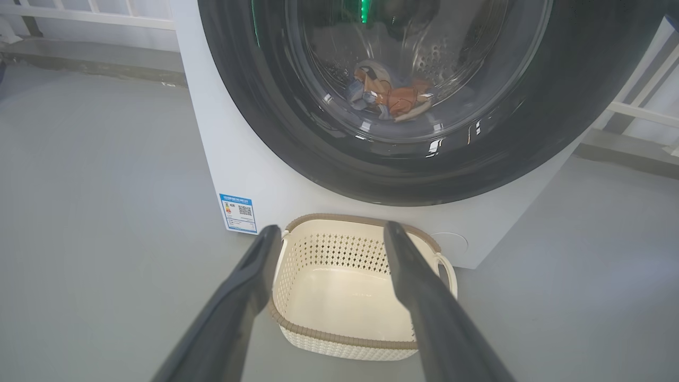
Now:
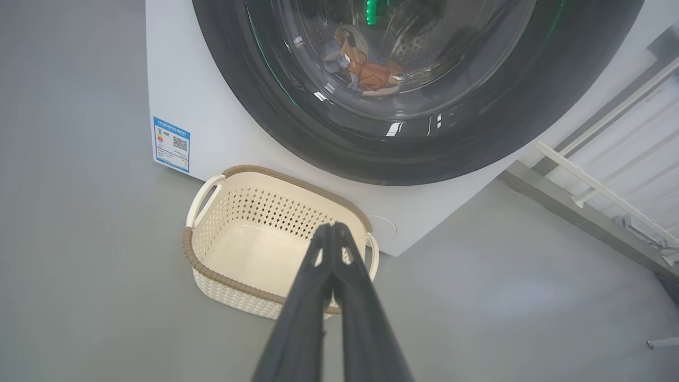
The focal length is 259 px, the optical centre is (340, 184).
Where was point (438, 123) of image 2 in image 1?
[477, 129]
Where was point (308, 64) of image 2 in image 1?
[336, 112]
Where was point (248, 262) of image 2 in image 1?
[327, 306]
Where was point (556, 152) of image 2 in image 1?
[627, 104]
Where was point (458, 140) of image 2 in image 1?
[507, 140]
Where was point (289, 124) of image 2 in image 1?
[333, 169]
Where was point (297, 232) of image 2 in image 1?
[364, 266]
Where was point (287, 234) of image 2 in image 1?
[356, 269]
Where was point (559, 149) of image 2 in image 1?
[629, 101]
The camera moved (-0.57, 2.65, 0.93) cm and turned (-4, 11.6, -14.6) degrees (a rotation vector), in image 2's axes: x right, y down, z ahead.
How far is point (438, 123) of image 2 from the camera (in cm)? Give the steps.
In image 1: (477, 129)
Lens distortion: small
With the camera's turn undone = (477, 129) rotated by (4, -11.6, 14.6) degrees = (428, 143)
Disparity in y = 143 − 123 = 20 px
Pixels from centre = 143 − 184 = -41 px
Depth = (focal length × move down − pixels from centre × move ahead) ÷ disparity = (259 × 2.65 − (-41) × 0.93) ÷ 20 = (686.35 − (-38.13)) ÷ 20 = 724.48 ÷ 20 = 36.2 cm
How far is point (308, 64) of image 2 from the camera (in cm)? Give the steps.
In image 1: (336, 112)
Lens distortion: small
With the camera's turn undone = (336, 112) rotated by (4, -11.6, 14.6) degrees = (304, 85)
Disparity in y = 85 − 64 = 21 px
Pixels from centre = 85 − 184 = -99 px
Depth = (focal length × move down − pixels from centre × move ahead) ÷ disparity = (259 × 2.65 − (-99) × 0.93) ÷ 21 = (686.35 − (-92.07)) ÷ 21 = 778.42 ÷ 21 = 37.1 cm
